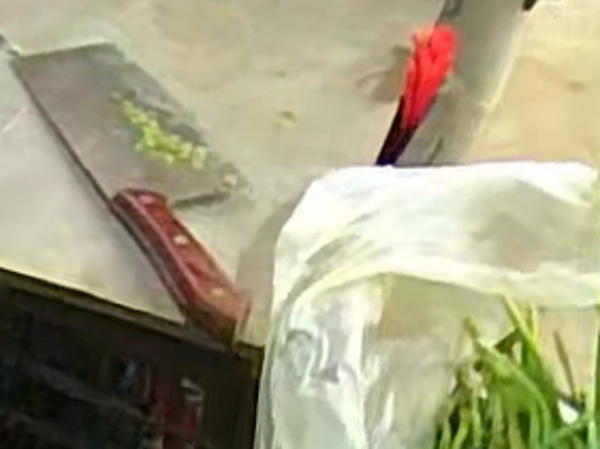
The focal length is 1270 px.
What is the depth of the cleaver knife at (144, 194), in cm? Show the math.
Edges: (27, 52), (235, 344)
True size parallel to the image plane ≈ 19.7 cm
Size in the image = √((235 - 27)² + (344 - 52)²) = 359 px
Depth = focal length · true size / size in the image = 1270 · 19.7 / 359 = 69.7 cm
